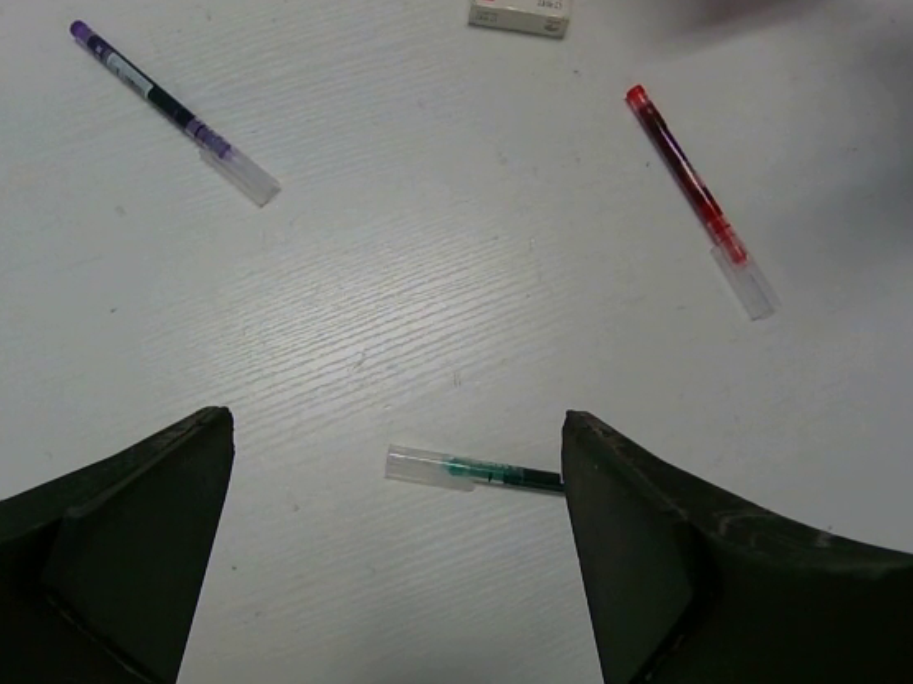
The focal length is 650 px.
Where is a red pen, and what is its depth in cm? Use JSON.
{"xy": [731, 254], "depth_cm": 34.3}
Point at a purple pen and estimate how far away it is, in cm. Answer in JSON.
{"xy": [219, 152], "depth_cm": 33.5}
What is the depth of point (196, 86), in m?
0.344
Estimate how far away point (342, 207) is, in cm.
33.6
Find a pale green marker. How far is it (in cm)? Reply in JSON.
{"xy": [420, 467], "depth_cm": 31.3}
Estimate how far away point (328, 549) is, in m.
0.303
